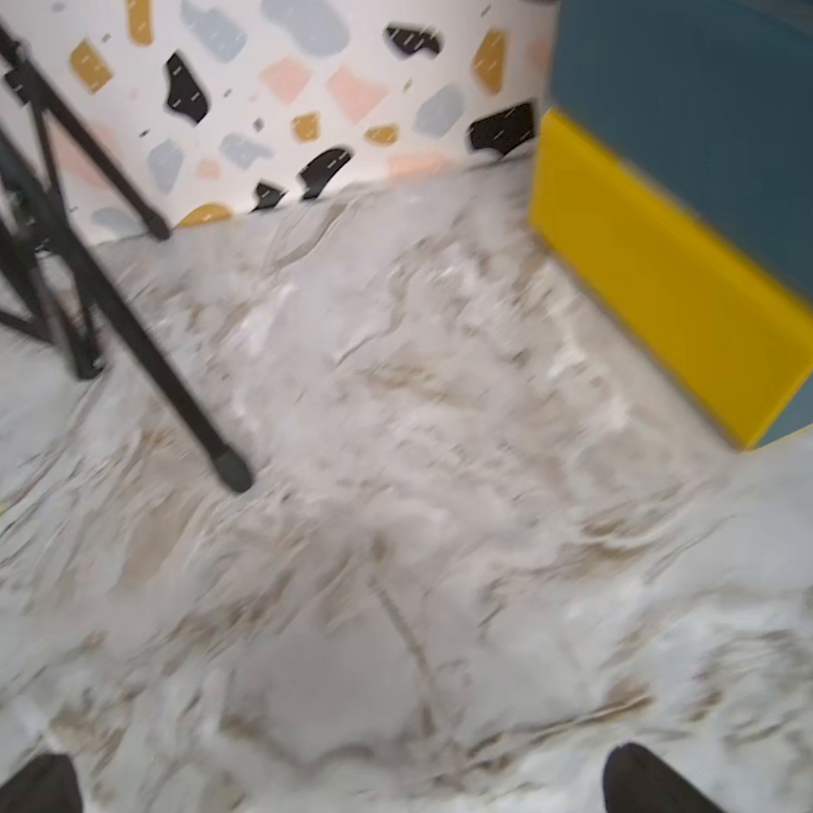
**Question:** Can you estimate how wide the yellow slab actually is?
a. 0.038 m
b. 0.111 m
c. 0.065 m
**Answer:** c.

